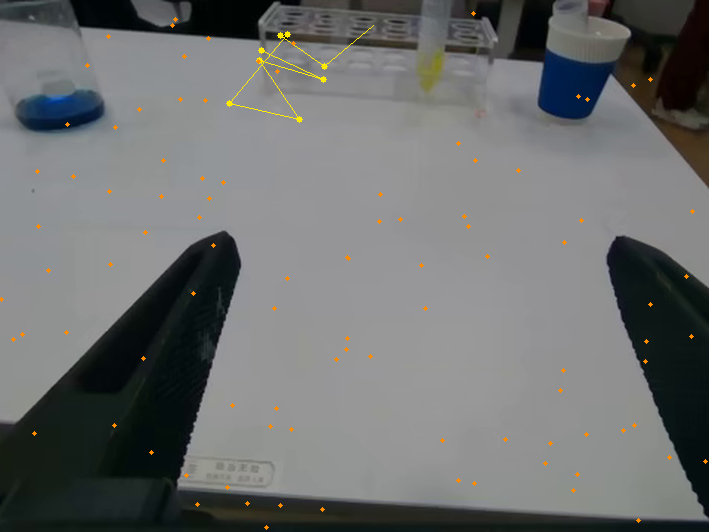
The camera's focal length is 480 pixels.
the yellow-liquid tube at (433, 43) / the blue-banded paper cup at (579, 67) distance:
145 millimetres
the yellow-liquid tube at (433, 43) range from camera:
481 millimetres
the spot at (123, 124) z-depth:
463 millimetres
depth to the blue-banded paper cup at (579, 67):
448 millimetres
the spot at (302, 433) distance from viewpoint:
235 millimetres
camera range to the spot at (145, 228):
352 millimetres
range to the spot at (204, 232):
349 millimetres
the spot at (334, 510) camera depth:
214 millimetres
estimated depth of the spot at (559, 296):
308 millimetres
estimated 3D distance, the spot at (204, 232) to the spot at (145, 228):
42 millimetres
